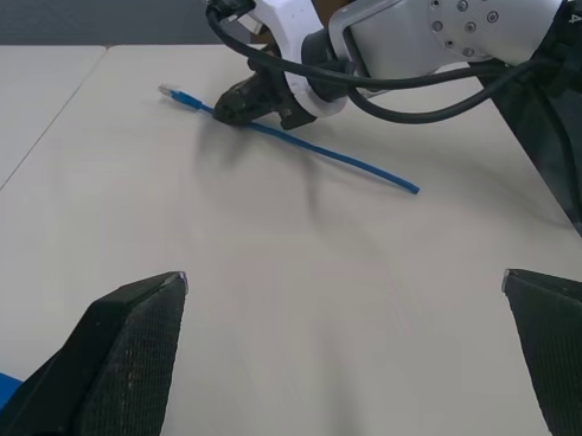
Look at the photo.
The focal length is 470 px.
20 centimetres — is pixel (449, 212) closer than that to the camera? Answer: no
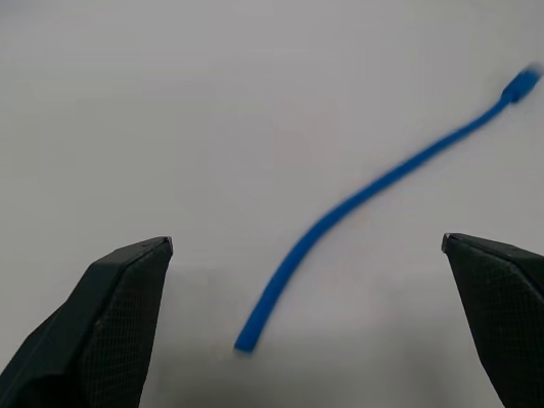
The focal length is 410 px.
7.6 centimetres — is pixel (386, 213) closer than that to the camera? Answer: no
